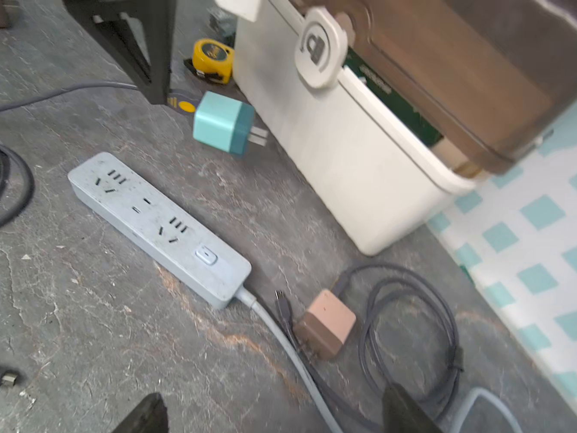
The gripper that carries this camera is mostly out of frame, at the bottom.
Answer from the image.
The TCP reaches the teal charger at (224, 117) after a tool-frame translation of 1.5 in left, 2.9 in up and 7.5 in forward.
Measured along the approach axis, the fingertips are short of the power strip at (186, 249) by 6.3 in.
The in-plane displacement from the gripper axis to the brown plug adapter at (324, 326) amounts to 1.9 in right and 3.2 in down.
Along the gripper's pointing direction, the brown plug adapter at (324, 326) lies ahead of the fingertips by 5.4 in.
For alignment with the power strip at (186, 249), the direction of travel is left.
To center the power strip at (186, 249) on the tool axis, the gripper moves 2.8 in left and 0.9 in down.
